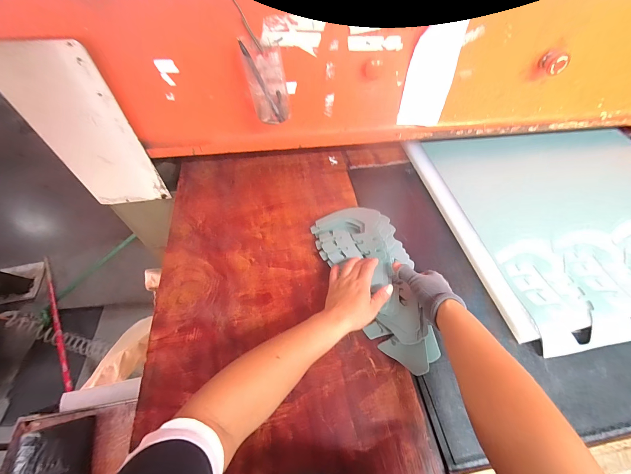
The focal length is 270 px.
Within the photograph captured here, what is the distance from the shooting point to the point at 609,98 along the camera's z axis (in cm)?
63.8

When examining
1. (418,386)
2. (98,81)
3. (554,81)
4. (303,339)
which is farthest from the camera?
(554,81)

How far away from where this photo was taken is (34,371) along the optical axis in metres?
1.29

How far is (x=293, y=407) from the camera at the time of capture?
15.66 inches

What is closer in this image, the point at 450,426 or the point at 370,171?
the point at 450,426

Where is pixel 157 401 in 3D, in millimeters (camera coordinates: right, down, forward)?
(-234, 243, 397)

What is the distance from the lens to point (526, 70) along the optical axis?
1.823 ft

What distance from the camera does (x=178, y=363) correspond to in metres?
0.42

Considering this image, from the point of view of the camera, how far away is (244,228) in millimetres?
574

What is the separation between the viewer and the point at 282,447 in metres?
0.37

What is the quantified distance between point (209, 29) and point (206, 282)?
434mm

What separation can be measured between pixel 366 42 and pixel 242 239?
43.2 cm

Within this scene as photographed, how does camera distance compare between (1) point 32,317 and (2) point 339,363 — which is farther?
(1) point 32,317

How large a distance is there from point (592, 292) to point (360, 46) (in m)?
0.59

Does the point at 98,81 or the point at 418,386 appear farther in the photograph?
the point at 98,81

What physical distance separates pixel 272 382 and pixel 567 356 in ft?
1.54

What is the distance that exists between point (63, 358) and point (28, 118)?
48.66 inches

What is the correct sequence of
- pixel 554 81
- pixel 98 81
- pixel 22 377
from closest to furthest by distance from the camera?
pixel 98 81 < pixel 554 81 < pixel 22 377

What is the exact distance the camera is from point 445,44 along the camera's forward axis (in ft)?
1.60

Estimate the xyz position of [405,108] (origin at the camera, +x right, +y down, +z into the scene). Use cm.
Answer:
(19.4, -27.6, 57.9)

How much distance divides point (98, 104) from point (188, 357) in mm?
469

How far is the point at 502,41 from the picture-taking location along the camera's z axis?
506mm

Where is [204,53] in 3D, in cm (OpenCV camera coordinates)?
(-19.4, -31.9, 46.9)
